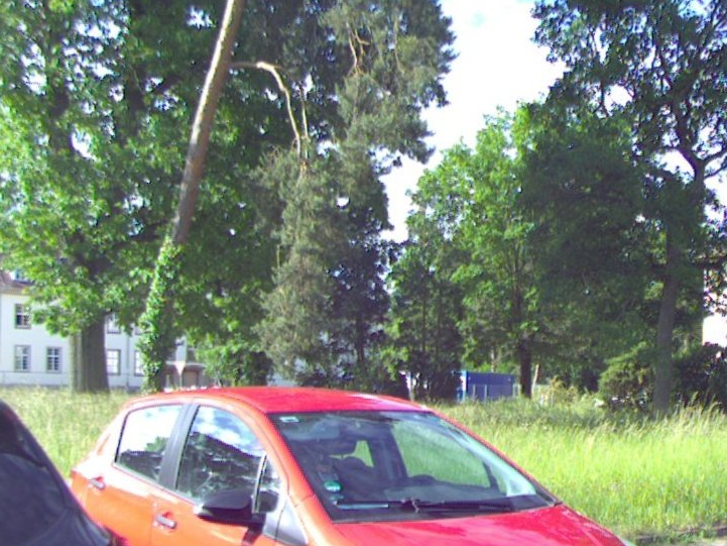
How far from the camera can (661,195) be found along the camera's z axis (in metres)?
29.0

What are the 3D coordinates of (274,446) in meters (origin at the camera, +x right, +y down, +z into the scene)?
(-0.39, 0.73, 4.38)

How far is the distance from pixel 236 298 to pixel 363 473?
76.5 feet

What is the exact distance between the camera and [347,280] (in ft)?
185

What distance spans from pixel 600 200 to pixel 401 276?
2326cm

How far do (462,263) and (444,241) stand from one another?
844 centimetres

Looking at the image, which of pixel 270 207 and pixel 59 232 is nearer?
pixel 270 207

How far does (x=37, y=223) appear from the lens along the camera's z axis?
29546 millimetres

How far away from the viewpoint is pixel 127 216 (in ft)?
95.4

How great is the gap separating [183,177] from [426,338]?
30.6 metres

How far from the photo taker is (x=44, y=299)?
29.1m

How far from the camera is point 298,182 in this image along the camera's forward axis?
24.9 metres

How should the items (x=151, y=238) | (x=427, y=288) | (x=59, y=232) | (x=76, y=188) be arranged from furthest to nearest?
(x=427, y=288), (x=76, y=188), (x=151, y=238), (x=59, y=232)

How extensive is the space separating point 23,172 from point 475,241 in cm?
2886

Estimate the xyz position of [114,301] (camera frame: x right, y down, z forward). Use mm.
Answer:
(-6997, 816, 28745)

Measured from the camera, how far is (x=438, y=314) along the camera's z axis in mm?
56362

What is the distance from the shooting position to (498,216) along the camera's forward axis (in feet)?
197

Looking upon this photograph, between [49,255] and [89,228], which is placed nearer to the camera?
[49,255]

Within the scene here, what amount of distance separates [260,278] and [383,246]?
30.1 metres

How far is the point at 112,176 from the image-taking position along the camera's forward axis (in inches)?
1244

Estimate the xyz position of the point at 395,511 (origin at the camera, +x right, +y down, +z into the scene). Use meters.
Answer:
(0.14, 0.94, 4.06)

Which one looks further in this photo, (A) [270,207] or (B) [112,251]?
(B) [112,251]

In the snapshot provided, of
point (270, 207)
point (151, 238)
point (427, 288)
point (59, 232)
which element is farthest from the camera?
point (427, 288)
